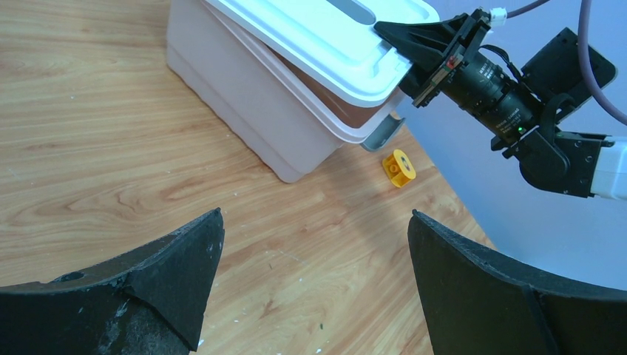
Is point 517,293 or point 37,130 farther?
point 37,130

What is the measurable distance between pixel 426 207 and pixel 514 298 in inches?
21.65

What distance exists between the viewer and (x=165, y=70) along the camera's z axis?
0.430 m

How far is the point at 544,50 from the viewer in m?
0.322

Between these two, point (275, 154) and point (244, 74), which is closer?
point (244, 74)

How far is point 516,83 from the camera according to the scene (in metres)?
0.340

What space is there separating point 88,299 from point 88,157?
0.319 m

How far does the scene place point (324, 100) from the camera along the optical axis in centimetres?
33.5

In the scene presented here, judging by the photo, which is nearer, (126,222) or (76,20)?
(126,222)

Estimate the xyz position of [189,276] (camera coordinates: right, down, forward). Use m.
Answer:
(-0.044, 0.033, 0.108)

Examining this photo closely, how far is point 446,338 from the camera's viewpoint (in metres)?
0.106

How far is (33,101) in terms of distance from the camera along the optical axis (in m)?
0.316

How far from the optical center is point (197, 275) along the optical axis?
116 millimetres

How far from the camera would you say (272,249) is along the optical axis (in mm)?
375

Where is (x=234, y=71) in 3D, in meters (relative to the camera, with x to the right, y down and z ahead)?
(-0.096, -0.124, 0.361)

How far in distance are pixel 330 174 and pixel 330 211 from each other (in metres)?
0.068

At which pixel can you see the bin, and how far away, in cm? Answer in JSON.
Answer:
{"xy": [251, 89], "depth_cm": 36.3}

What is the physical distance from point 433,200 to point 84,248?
0.555 metres
